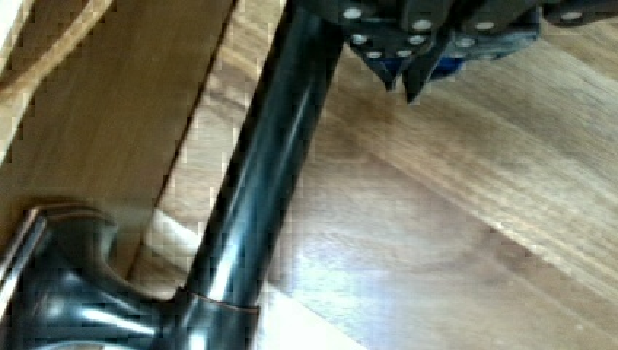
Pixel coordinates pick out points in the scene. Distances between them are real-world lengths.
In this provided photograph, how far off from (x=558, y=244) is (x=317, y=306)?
0.107m

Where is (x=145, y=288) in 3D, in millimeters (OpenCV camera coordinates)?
(-74, 51, 196)

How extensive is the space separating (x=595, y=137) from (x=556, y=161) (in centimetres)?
2.1

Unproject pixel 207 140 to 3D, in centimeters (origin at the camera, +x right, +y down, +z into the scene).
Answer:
(-4.9, -1.3, 20.4)

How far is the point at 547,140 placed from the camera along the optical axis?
19.9 centimetres

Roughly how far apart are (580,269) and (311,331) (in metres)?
0.117

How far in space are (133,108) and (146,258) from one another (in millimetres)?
69

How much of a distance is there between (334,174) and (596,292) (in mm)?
121

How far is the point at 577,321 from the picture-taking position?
0.188m

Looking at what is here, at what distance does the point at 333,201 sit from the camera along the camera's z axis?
19.8cm

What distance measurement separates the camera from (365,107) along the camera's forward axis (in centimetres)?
20.4

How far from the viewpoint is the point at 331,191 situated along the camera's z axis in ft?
0.653

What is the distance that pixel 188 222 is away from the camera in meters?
0.199

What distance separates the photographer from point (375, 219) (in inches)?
7.73

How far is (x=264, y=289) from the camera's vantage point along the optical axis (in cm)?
19.4

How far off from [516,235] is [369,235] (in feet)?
0.206

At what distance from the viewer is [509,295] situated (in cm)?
19.0

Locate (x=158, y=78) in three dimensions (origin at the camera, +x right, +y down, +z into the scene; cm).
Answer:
(-6.1, -3.6, 17.4)
